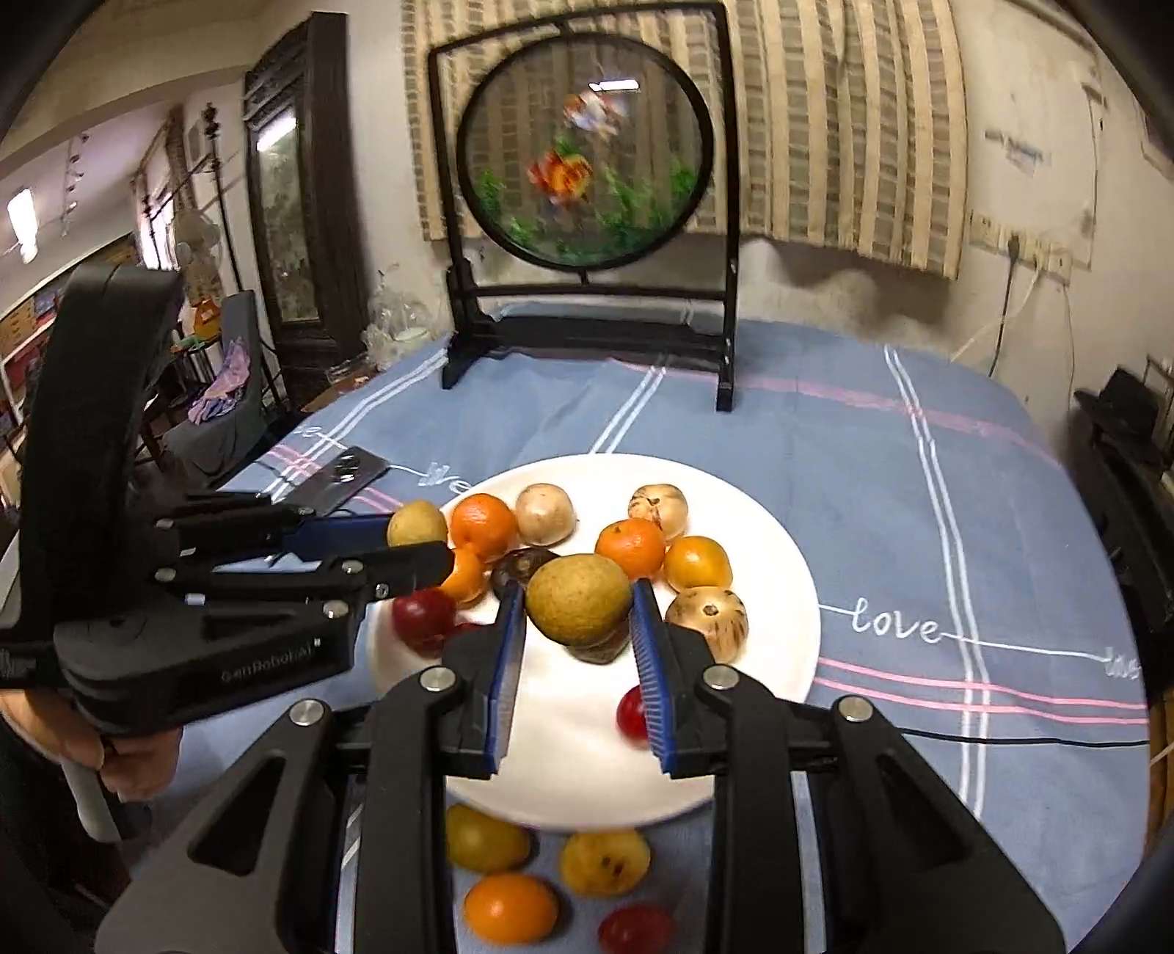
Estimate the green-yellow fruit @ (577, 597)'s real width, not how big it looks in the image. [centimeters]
2.7 cm
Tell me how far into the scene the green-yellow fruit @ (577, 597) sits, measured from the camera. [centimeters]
10.5 cm
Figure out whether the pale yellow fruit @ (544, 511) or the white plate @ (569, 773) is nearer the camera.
the white plate
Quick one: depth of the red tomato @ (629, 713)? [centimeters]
18.5 cm
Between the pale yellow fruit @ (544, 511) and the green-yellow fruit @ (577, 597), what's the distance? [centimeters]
19.3 cm
